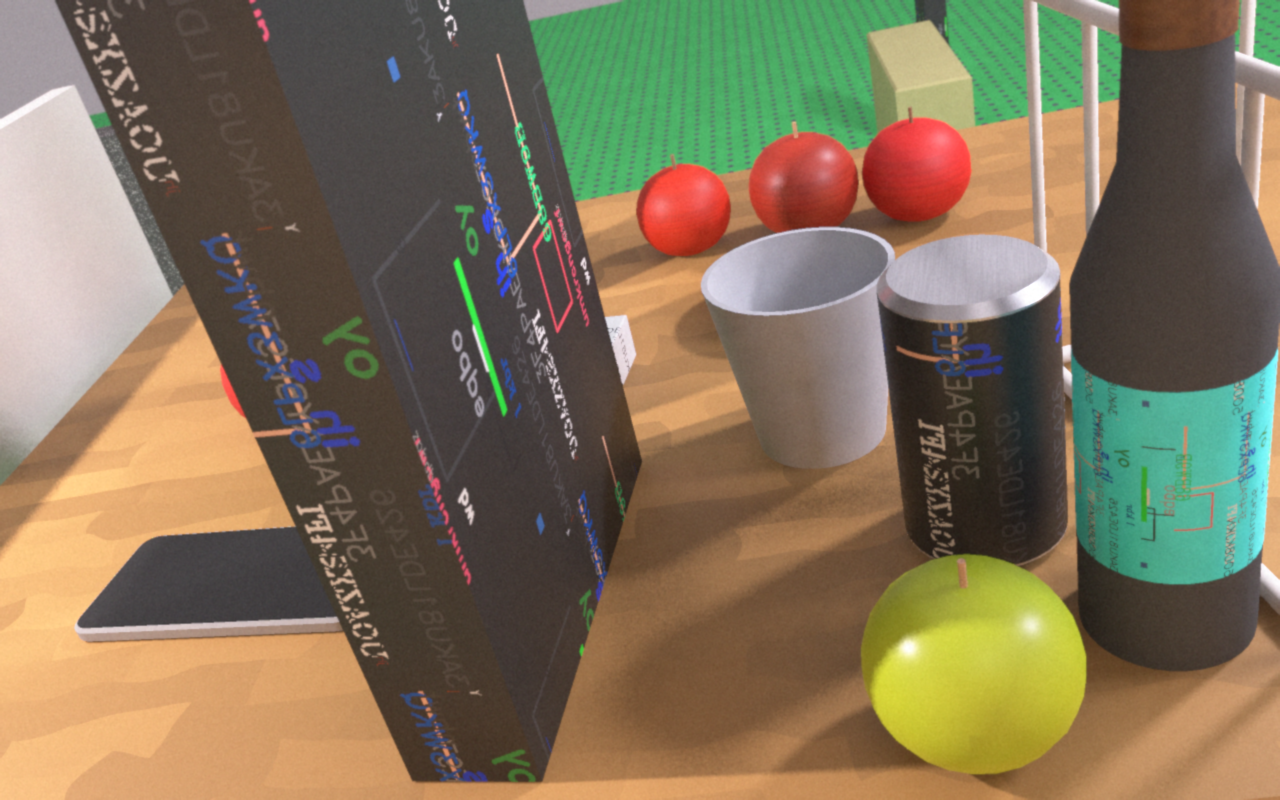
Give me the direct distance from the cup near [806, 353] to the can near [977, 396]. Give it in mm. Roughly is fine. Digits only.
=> 103
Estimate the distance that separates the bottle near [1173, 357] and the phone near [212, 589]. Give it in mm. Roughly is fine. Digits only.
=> 438
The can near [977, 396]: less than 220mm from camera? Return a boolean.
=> False
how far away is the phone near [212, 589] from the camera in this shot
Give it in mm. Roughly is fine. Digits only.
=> 555
